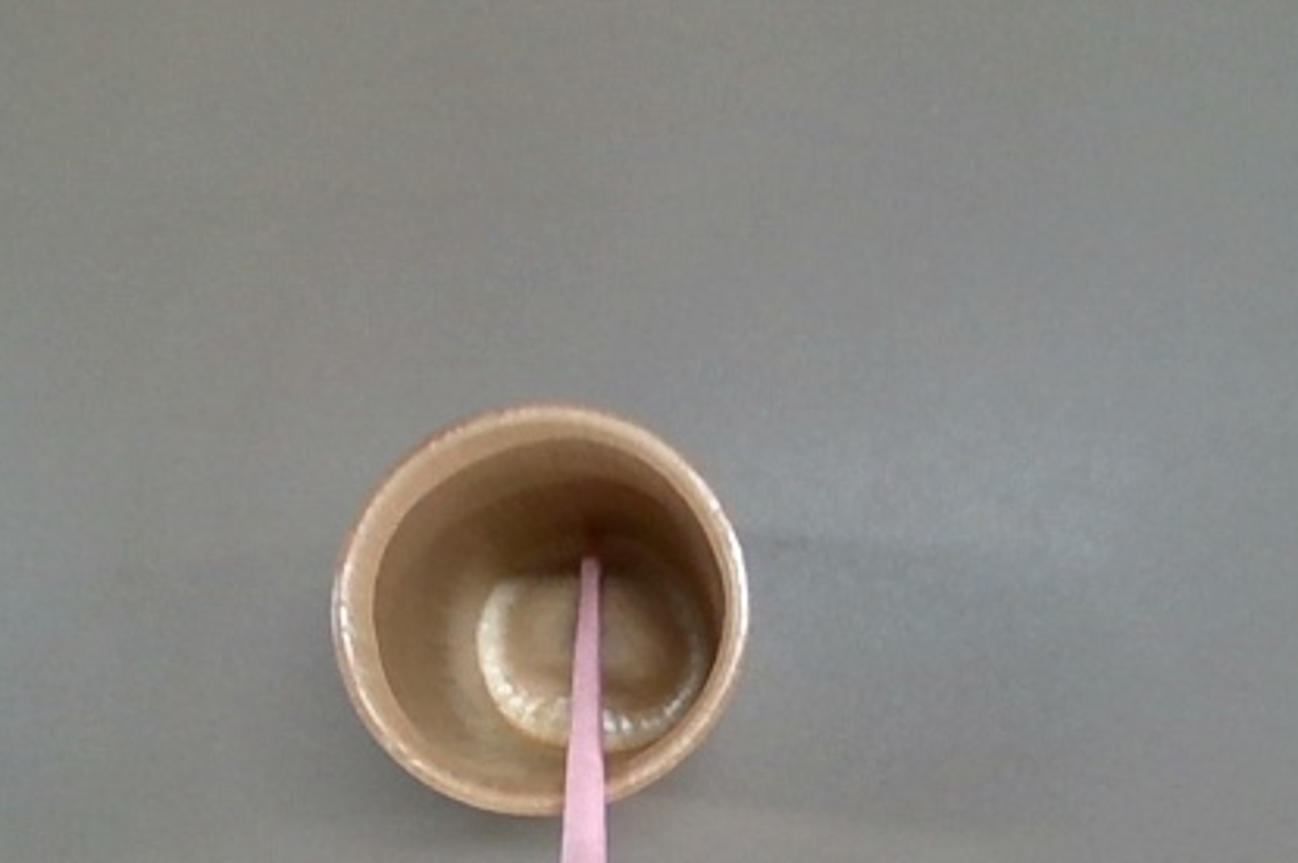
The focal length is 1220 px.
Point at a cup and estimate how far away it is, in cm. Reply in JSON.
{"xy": [492, 670], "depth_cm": 35.8}
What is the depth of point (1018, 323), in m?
0.37
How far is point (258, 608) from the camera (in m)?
0.36
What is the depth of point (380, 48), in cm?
37.5
